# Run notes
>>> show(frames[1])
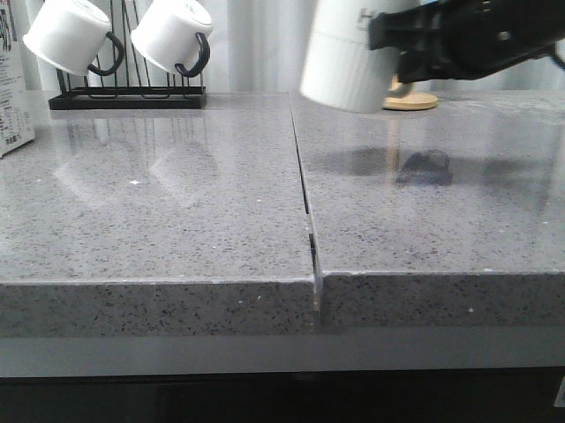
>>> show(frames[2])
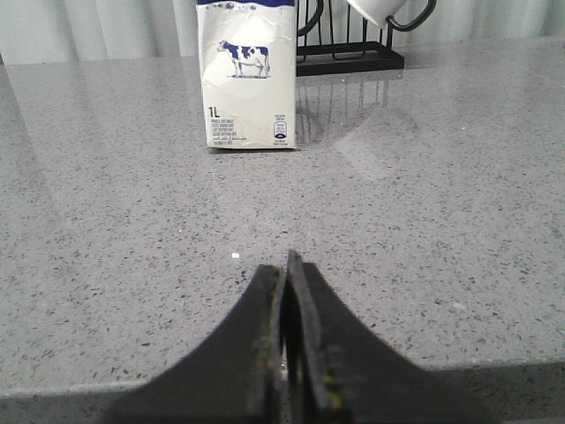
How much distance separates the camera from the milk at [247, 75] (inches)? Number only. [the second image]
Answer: 12.9
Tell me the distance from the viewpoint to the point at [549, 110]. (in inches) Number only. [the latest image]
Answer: 16.4
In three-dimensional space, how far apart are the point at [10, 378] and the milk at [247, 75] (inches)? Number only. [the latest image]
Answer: 9.4
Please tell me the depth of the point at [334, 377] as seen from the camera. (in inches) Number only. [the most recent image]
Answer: 2.6
